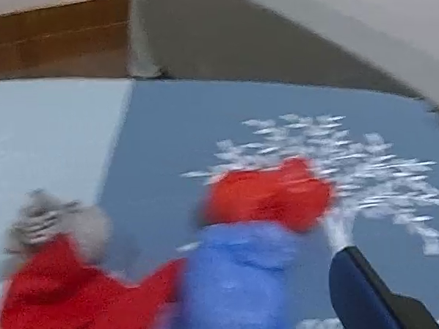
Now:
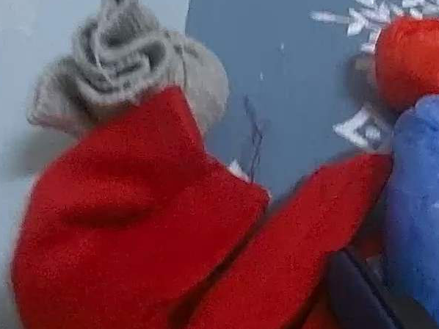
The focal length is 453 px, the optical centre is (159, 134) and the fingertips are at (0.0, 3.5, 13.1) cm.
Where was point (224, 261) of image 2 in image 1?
[100, 314]
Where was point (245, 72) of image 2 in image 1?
[132, 216]
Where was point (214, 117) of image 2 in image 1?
[99, 246]
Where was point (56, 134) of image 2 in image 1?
[20, 257]
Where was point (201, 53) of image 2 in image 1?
[92, 212]
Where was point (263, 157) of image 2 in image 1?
[133, 266]
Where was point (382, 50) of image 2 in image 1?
[211, 196]
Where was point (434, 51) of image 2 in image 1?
[234, 195]
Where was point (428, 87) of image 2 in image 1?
[230, 218]
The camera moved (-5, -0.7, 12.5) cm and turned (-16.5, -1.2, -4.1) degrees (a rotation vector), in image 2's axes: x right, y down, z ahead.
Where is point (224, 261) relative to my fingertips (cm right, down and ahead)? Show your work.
In image 1: (100, 314)
Lens distortion: too large to triangulate
Depth ≈ 11.7 cm
Right of the camera = (x - centre x) · depth / focal length = (224 - 159) · 11.7 / 453 = 1.7 cm
Down from the camera = (y - centre y) · depth / focal length = (261 - 134) · 11.7 / 453 = 3.3 cm
Offset = (right, down, depth) - fingertips = (1.7, 3.3, 11.7) - (0.0, 3.5, 13.1) = (1.7, -0.2, -1.4) cm
If I closed now, would that point be between the fingertips? yes
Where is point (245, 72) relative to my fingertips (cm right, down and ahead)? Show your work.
In image 1: (132, 216)
Lens distortion: small
Without the rotation = (132, 216) rotated by (16.5, 1.2, 4.1) degrees = (141, 83)
Shift in x = 141 - 245 = -104 px
Pixels from centre = 141 - 159 = -18 px
Depth = (focal length · move right - pixels from centre · move ahead) / shift = (453 · (-5) - (-18) · 12.5) / (-104) = (-2265 - (-225)) / (-104) = -2040 / (-104) = 19.6 cm
Right of the camera = (x - centre x) · depth / focal length = (245 - 159) · 19.6 / 453 = 3.7 cm
Down from the camera = (y - centre y) · depth / focal length = (72 - 134) · 19.6 / 453 = -2.7 cm
Offset = (right, down, depth) - fingertips = (3.7, -2.7, 19.6) - (0.0, 3.5, 13.1) = (3.7, -6.2, 6.5) cm
If I closed now, would that point be between the fingertips? no
